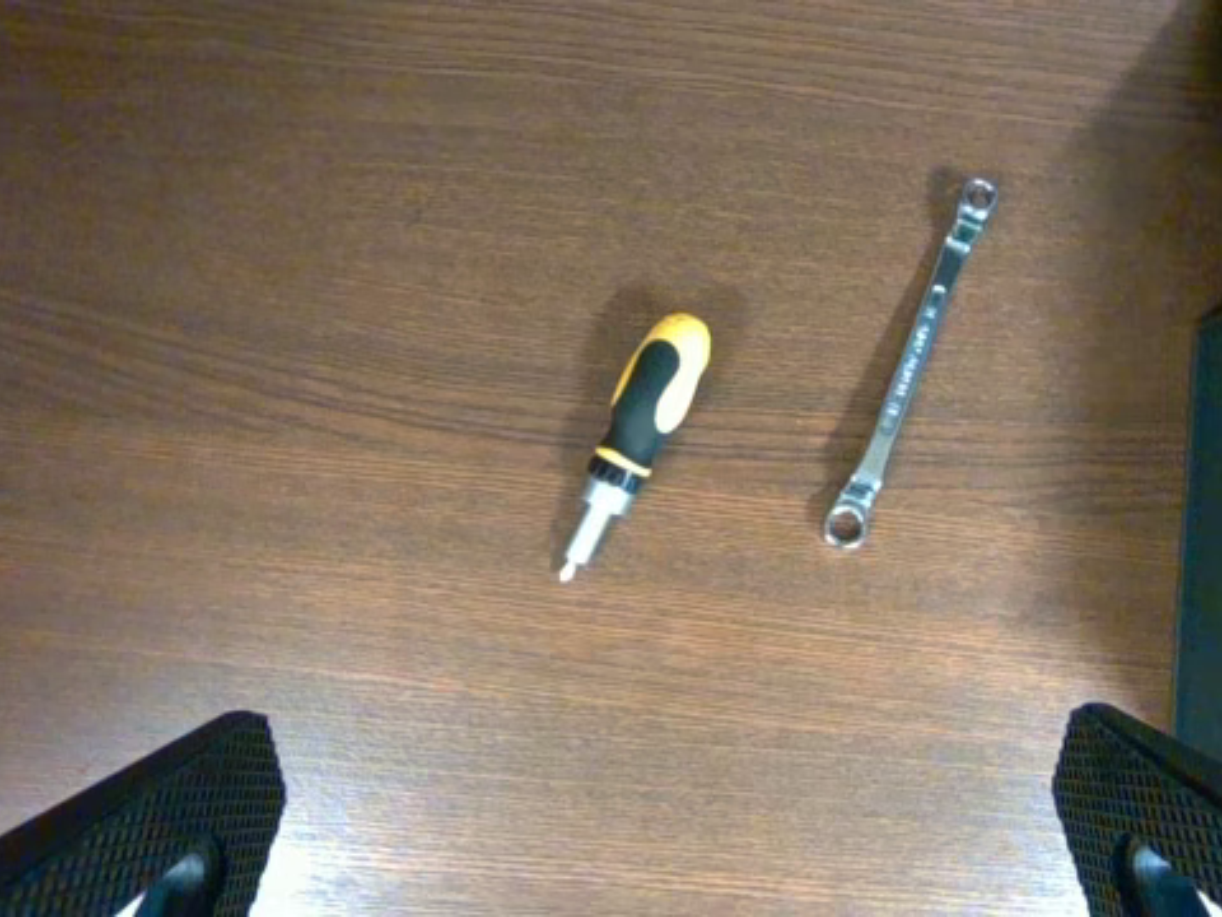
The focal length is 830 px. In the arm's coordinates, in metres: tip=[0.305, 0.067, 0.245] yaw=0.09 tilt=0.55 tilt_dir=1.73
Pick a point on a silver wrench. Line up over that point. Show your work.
Silver wrench: pixel (851, 510)
Going straight down, the gripper lands at: (693, 595)
Offset right in the picture ≈ 0.066 m
Offset up in the picture ≈ 0.036 m
Picture right, in the arm's axes = (cos(yaw), sin(yaw)) = (cos(0.09), sin(0.09)) = (0.996, 0.090)
Picture up, in the arm's axes = (-sin(yaw), cos(yaw)) = (-0.090, 0.996)
Move = offset right × picture right + offset up × picture up = 0.066 × (0.996, 0.090) + 0.036 × (-0.090, 0.996) = (0.062, 0.042) m
Goal = tip + move = (0.305, 0.067) + (0.062, 0.042) = (0.367, 0.109) m
Length of the move = √(0.062² + 0.042²) = 0.075 m
Lined up to begin with (within 0.02 m)? 0.075 ≥ 0.02, so no
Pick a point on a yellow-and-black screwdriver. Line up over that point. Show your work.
Yellow-and-black screwdriver: pixel (668, 360)
Going straight down, the gripper lands at: (693, 595)
Offset right in the picture ≈ -0.011 m
Offset up in the picture ≈ 0.094 m
Picture right, in the arm's axes = (cos(yaw), sin(yaw)) = (cos(0.09), sin(0.09)) = (0.996, 0.090)
Picture up, in the arm's axes = (-sin(yaw), cos(yaw)) = (-0.090, 0.996)
Move = offset right × picture right + offset up × picture up = -0.011 × (0.996, 0.090) + 0.094 × (-0.090, 0.996) = (-0.019, 0.093) m
Goal = tip + move = (0.305, 0.067) + (-0.019, 0.093) = (0.286, 0.160) m
Length of the move = √((-0.019)² + 0.093²) = 0.095 m
Lined up to begin with (within 0.02 m)? 0.095 ≥ 0.02, so no
